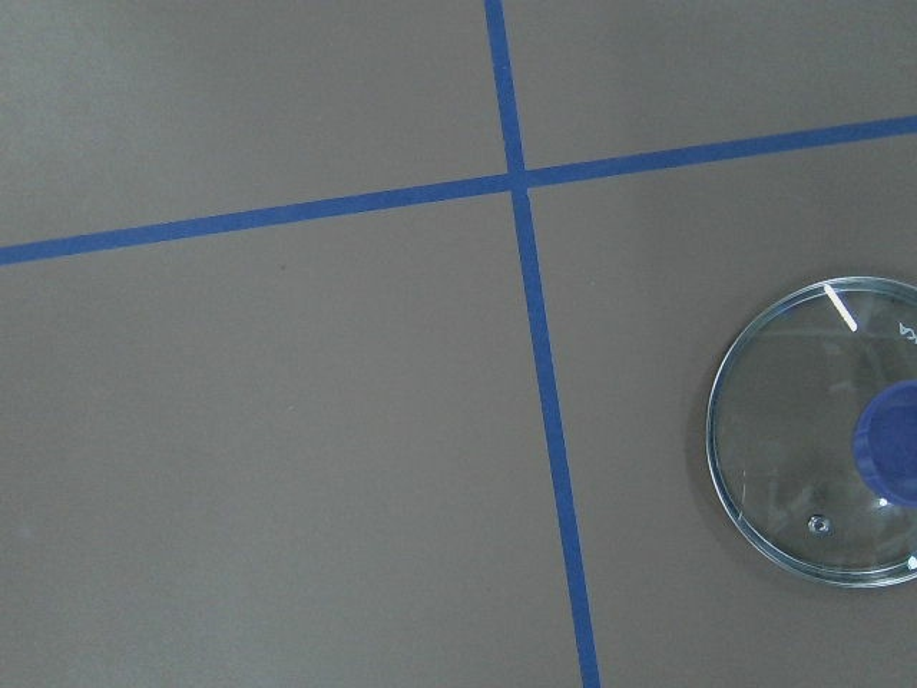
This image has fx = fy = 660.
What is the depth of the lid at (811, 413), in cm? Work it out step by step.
Actual size ≈ 16.5 cm
Edges: (811, 285), (811, 576)
Size in pixels = 576 − 285 = 291 px
Distance = focal length × actual size / size in pixels = 660 × 16.5 / 291 = 37.4 cm
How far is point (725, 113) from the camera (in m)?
0.382
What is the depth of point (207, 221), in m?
0.381
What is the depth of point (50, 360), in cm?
38.0
